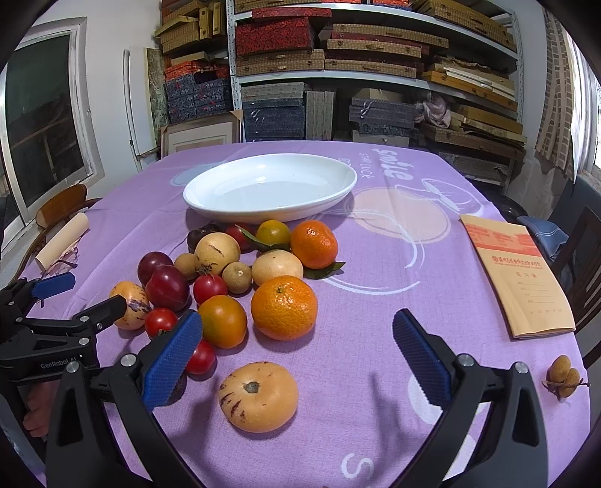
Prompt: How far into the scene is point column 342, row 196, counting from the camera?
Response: 26.4 centimeters.

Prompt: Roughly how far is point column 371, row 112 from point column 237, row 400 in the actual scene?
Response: 142.3 centimeters.

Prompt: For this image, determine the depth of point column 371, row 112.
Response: 113.2 centimeters.

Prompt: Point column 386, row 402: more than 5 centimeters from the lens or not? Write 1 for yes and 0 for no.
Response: 1

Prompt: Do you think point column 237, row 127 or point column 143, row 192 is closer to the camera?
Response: Point column 143, row 192.

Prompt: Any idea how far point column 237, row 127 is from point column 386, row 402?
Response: 146.1 centimeters.

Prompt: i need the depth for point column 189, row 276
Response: 21.0 centimeters.

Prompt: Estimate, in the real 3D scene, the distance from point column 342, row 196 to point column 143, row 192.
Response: 45.2 centimeters.

